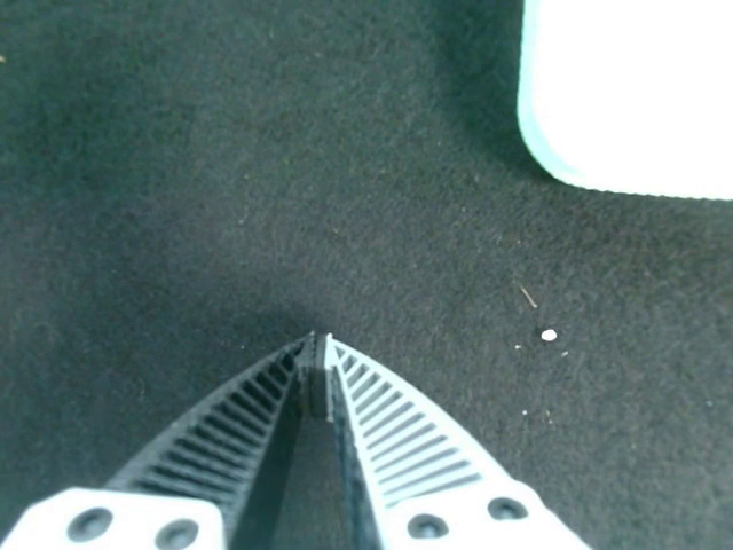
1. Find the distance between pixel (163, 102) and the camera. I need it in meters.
roughly 0.169 m
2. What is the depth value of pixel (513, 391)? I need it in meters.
roughly 0.143 m
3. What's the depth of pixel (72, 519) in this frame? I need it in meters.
roughly 0.070 m
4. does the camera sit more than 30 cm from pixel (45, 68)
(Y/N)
N
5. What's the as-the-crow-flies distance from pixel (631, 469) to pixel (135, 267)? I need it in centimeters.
roughly 15.6 cm
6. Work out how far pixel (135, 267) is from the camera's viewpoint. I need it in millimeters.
roughly 166 mm
